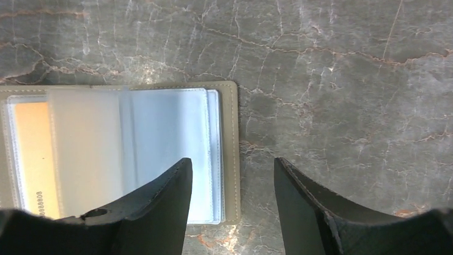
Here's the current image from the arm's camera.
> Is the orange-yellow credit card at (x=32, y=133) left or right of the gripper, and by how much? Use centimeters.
14.2 left
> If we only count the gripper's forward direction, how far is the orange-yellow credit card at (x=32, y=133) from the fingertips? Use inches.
1.4
